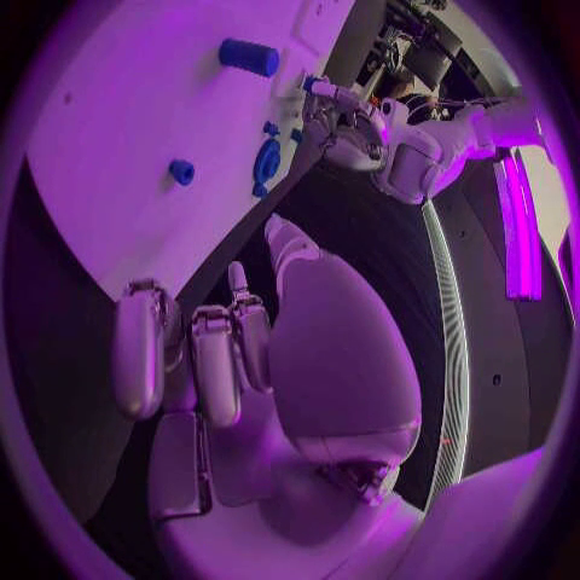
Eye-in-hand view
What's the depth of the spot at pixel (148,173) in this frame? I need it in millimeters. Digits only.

71

